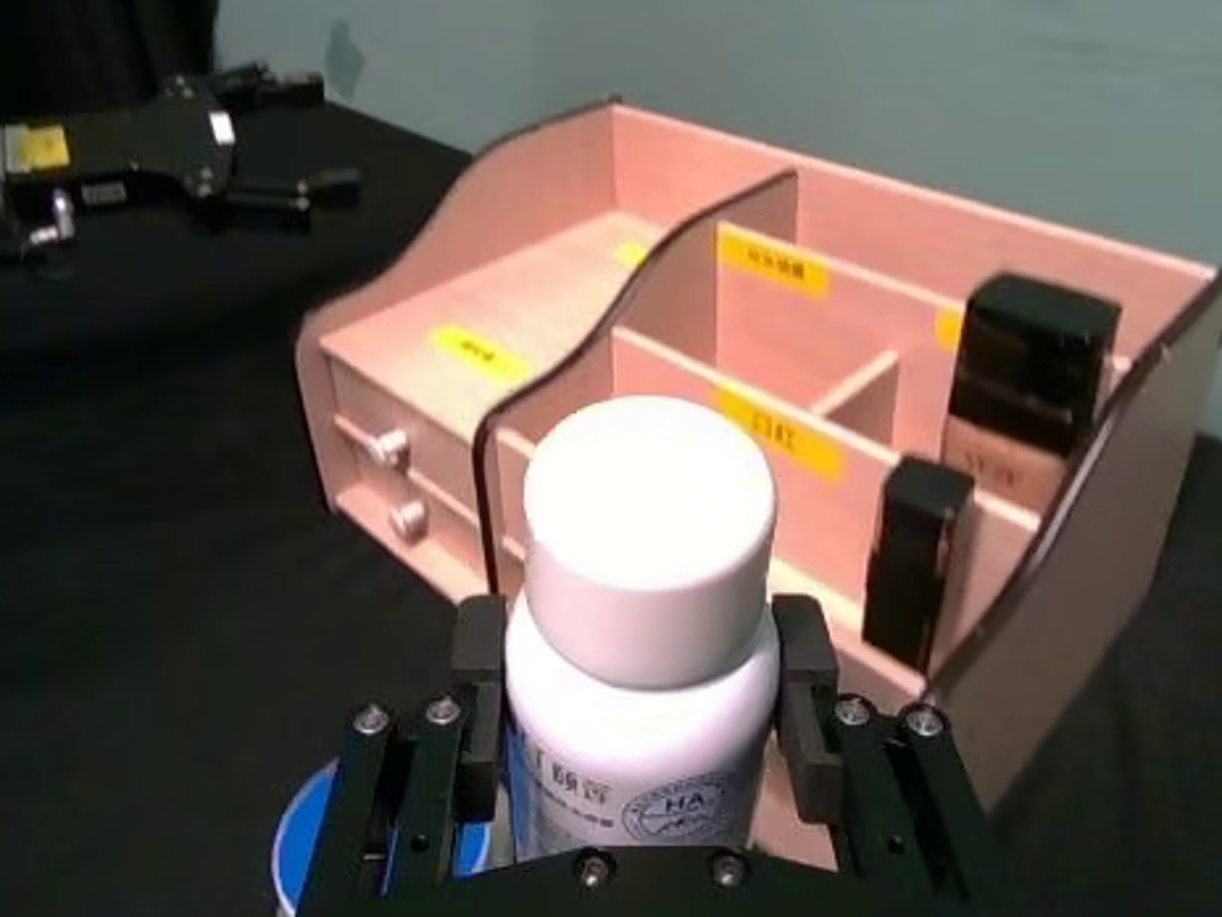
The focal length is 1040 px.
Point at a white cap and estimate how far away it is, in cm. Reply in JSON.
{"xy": [646, 494], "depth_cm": 13.5}
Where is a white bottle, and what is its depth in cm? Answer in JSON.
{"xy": [641, 644], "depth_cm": 12.9}
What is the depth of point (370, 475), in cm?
44.2
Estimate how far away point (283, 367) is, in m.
0.558
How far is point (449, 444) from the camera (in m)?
0.371
